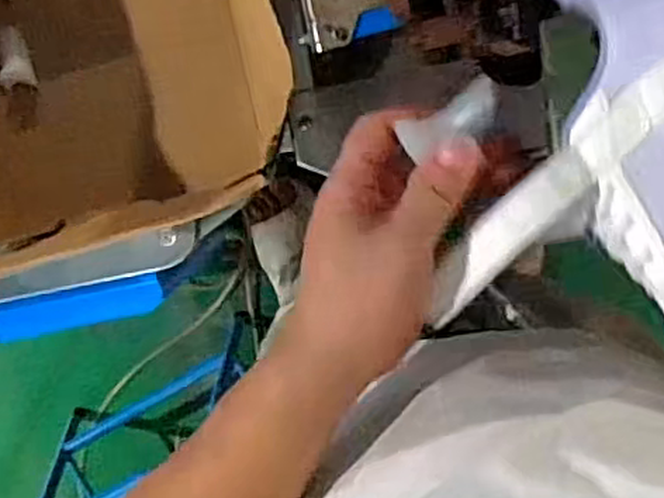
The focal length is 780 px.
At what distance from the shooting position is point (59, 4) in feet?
2.243

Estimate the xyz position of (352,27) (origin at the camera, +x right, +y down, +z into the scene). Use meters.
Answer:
(0.011, -0.135, 0.476)

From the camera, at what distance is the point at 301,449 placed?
0.411 meters

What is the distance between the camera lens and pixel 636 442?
0.363 meters

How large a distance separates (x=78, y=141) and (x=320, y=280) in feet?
1.220

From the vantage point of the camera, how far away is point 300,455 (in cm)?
41.1

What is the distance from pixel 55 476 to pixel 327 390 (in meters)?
1.086

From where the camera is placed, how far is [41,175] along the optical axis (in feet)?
2.102

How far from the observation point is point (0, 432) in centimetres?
188.9

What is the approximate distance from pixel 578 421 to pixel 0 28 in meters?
0.558

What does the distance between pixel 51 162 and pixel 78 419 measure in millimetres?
998

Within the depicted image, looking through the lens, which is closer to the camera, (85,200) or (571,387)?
(571,387)

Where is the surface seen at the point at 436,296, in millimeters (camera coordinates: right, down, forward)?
(50, 23, 399)

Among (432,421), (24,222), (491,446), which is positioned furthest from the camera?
(24,222)

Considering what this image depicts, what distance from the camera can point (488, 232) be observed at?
39.6 centimetres

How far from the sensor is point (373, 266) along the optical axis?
390 millimetres

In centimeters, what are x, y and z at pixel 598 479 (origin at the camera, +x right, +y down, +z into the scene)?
(10.9, 9.5, 34.5)

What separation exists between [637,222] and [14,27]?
536 millimetres

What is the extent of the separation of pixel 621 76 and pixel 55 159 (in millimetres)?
462

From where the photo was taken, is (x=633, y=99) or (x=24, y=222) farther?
(x=24, y=222)

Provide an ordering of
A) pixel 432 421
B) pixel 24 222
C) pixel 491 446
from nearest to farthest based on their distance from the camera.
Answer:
pixel 491 446 < pixel 432 421 < pixel 24 222

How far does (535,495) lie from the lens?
34.2 centimetres
